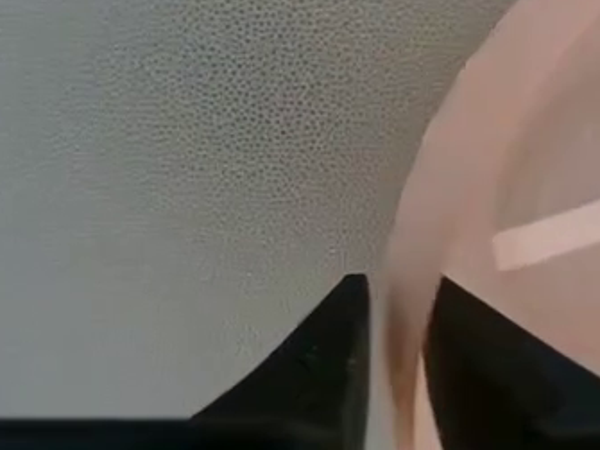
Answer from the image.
[request] Can you tell how far the spot at [131, 128] is from the camera?
[reply] 13.2 centimeters
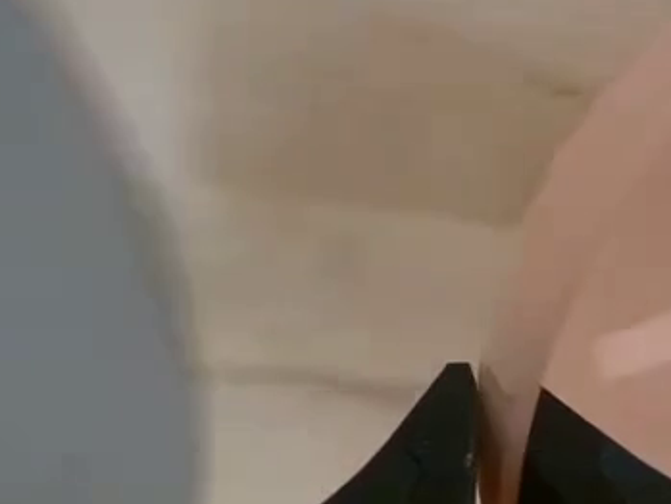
[request] Can you tell how far the spot at [237, 143] is from the camera?
[reply] 15.6 centimeters
